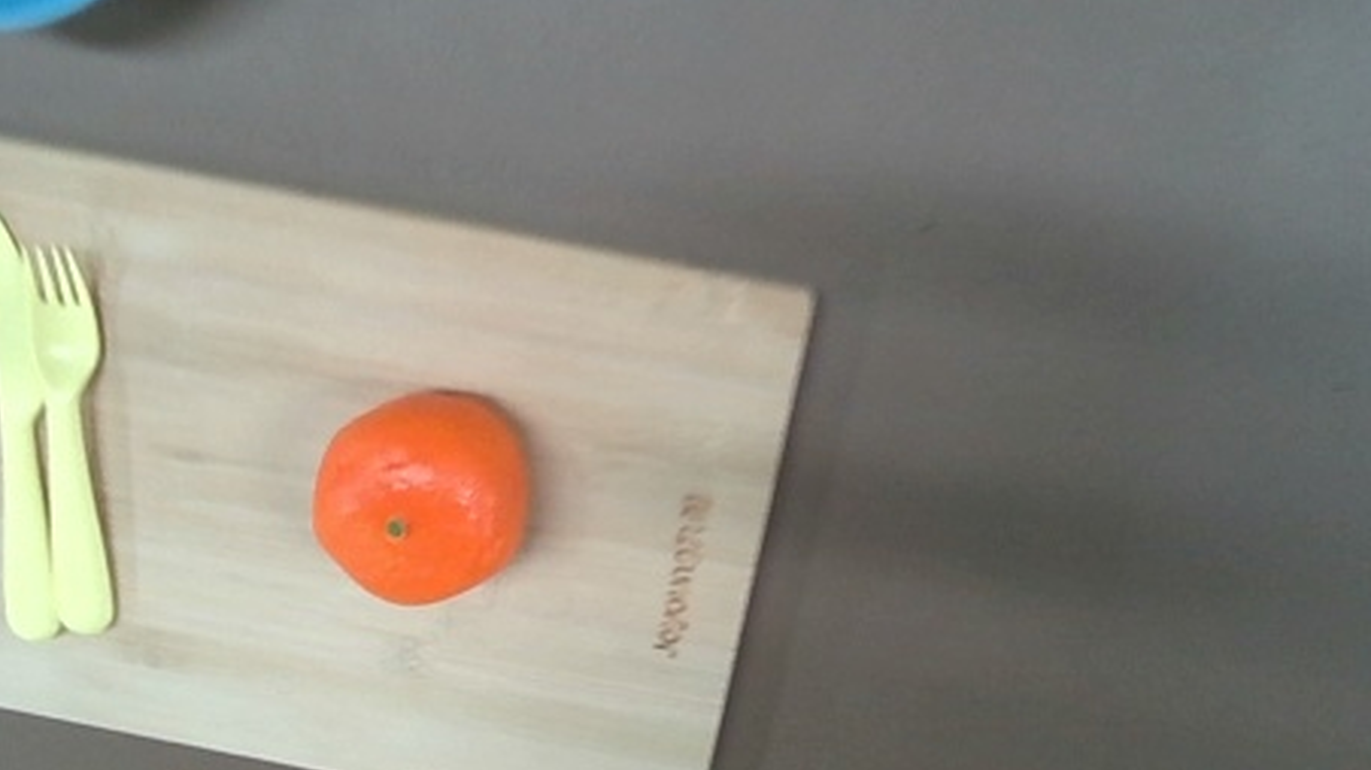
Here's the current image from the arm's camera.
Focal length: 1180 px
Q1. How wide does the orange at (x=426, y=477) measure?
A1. about 0.074m

